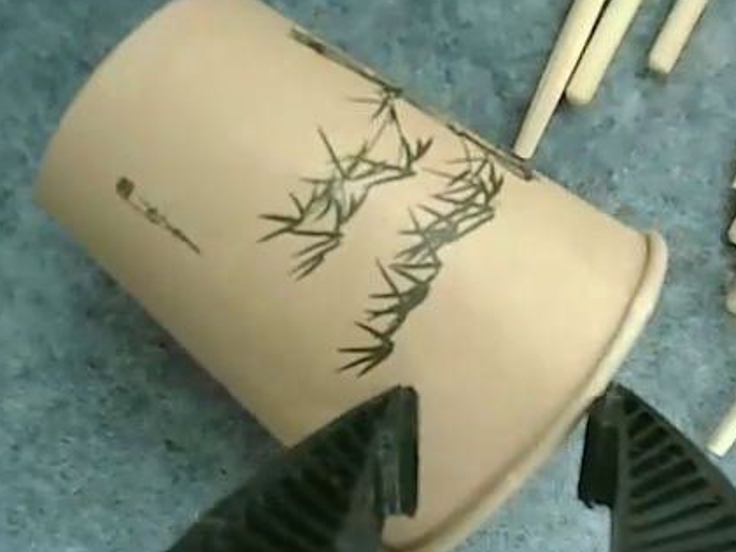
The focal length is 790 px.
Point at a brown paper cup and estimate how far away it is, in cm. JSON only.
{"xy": [330, 242], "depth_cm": 13.3}
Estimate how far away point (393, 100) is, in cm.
14.4
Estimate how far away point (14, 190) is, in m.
0.164
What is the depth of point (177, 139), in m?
0.135
